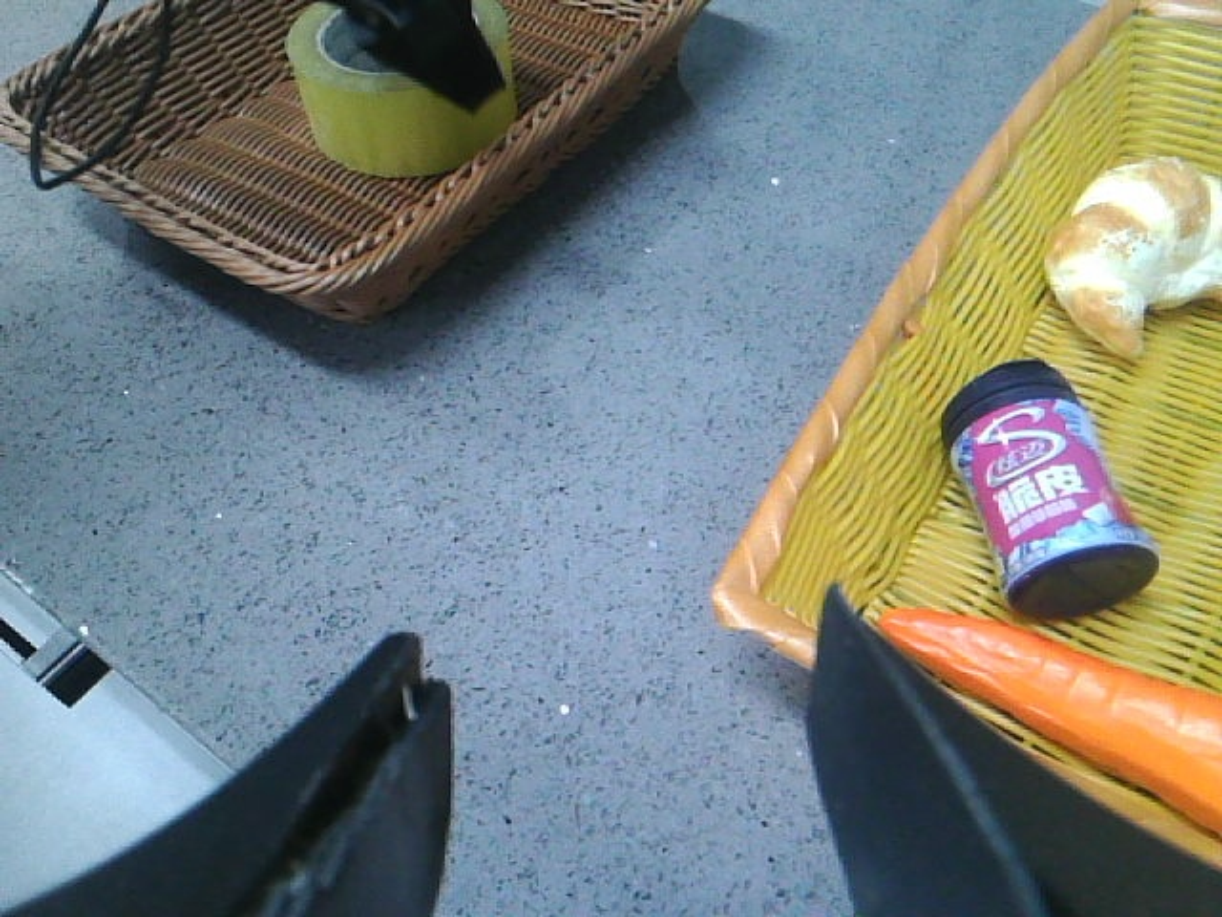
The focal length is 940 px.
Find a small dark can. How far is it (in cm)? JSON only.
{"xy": [1072, 549], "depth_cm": 29.0}
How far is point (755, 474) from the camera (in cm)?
37.8
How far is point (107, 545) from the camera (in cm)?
36.9
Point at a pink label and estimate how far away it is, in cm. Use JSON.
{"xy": [1037, 472], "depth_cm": 30.9}
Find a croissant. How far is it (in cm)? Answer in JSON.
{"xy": [1138, 247], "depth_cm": 37.7}
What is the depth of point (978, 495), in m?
0.327
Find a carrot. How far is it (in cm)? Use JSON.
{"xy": [1148, 730], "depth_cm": 27.1}
